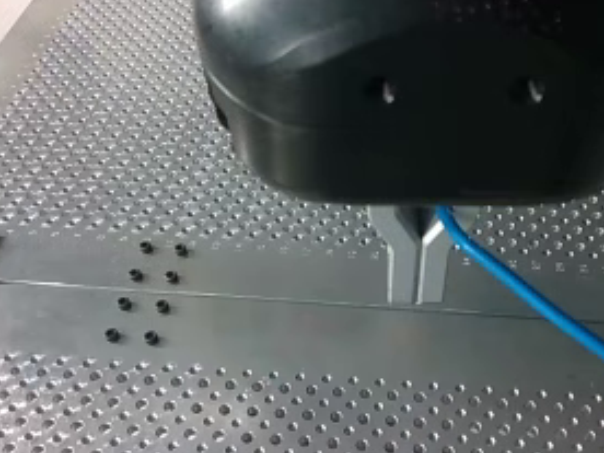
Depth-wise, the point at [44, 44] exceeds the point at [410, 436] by 357 mm.
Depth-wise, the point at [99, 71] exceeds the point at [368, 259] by 204 mm.
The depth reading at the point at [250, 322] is 532 mm.
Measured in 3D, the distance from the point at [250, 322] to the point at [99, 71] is 392 mm.
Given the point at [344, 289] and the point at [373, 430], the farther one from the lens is the point at [344, 289].
